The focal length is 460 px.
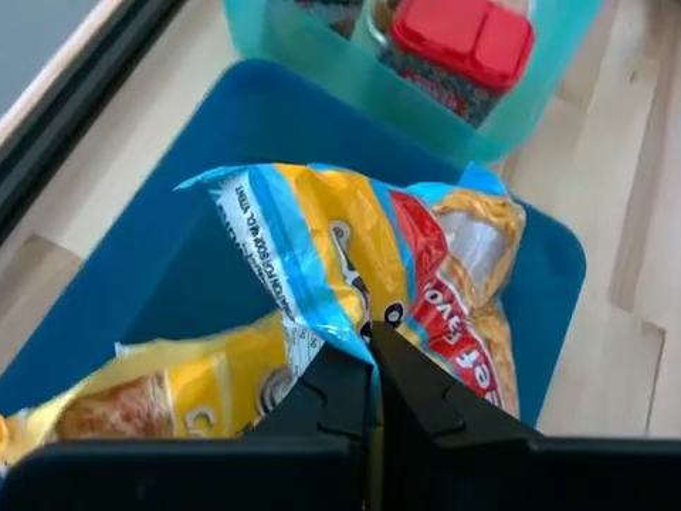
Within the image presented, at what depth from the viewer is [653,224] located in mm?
312

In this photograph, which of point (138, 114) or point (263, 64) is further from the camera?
point (138, 114)

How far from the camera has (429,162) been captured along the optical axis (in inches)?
8.60

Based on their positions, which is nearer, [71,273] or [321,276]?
[321,276]

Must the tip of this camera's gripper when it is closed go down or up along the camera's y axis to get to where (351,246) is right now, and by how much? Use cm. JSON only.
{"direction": "up", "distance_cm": 2.2}

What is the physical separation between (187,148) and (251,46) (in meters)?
0.08

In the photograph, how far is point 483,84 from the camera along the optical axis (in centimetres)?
21.7

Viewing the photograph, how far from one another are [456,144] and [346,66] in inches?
2.60

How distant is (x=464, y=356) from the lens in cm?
11.8

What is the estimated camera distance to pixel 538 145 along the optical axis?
1.024ft

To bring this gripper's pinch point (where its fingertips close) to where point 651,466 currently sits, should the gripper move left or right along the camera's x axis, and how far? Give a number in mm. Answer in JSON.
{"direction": "right", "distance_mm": 19}

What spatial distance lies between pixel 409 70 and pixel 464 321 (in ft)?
0.48

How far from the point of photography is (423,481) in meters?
0.06

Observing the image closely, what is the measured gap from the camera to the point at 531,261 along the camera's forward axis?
22.6 centimetres

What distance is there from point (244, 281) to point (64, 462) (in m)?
0.21

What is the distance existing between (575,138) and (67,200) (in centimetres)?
32.1

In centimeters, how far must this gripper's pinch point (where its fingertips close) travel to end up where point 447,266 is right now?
3.2

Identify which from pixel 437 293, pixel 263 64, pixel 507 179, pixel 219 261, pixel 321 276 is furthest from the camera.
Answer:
pixel 507 179

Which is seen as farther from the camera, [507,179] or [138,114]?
[507,179]

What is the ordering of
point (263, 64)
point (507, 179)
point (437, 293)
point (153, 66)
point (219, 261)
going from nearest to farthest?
1. point (437, 293)
2. point (263, 64)
3. point (219, 261)
4. point (153, 66)
5. point (507, 179)

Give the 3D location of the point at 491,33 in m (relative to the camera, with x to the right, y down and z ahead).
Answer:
(0.071, -0.104, 0.218)

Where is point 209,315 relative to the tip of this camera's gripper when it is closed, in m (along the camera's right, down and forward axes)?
(-0.072, 0.011, 0.122)

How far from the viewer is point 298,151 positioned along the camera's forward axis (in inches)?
9.32

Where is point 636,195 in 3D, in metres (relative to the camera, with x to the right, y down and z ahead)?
(0.199, -0.041, 0.317)

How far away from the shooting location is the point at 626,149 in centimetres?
32.7

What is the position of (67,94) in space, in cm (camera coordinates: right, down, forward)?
(-14.8, -8.7, 24.2)
